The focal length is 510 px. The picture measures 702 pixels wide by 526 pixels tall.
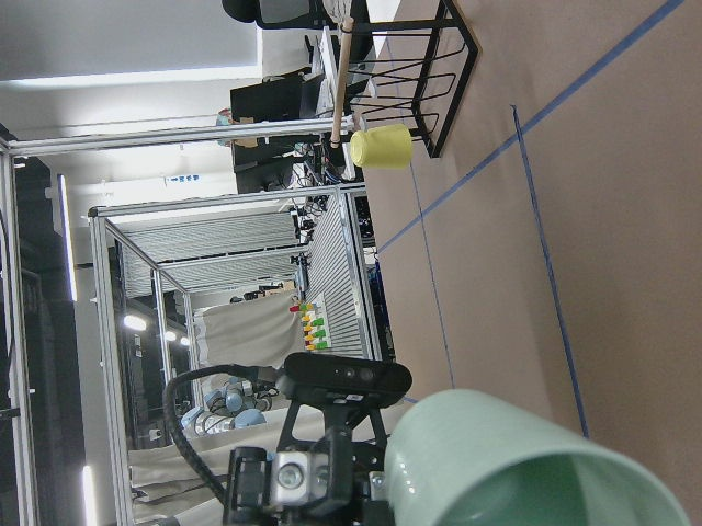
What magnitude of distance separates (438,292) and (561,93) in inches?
20.29

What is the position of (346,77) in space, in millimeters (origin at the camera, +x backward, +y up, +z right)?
(-777, 283, -10)

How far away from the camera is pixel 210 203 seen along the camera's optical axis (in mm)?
2175

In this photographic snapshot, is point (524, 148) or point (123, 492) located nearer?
point (524, 148)

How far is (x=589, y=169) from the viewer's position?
52.2 centimetres

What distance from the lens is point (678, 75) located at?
1.323ft

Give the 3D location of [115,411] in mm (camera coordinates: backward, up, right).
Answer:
(-1781, -529, -832)

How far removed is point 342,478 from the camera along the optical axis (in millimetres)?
260

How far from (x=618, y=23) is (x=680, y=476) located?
0.416 m

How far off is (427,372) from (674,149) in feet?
2.646

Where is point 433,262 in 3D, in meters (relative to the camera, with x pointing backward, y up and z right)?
(-1.004, -0.002, 0.161)

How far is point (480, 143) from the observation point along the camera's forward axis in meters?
0.744

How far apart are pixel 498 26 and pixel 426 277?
530 millimetres

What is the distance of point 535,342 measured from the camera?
67.3cm

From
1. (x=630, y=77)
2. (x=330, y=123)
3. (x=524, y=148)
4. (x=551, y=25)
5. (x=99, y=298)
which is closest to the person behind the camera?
(x=630, y=77)

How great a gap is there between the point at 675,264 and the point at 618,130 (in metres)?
0.135

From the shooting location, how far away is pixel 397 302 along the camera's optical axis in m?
1.307

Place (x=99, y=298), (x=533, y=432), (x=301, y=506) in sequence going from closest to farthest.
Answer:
(x=533, y=432) < (x=301, y=506) < (x=99, y=298)

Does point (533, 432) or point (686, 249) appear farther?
point (686, 249)

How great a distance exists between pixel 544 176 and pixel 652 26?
0.671ft

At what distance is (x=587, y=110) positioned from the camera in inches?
20.18

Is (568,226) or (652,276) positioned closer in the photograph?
(652,276)

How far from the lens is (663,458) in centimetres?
47.9
